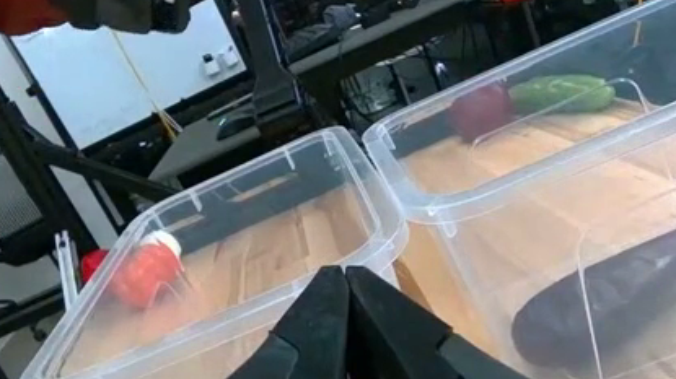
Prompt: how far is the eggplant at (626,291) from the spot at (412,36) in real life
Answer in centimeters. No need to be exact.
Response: about 90 cm

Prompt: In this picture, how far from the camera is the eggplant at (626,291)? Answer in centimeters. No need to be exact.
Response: about 24 cm

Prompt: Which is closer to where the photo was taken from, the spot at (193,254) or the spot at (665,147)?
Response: the spot at (665,147)

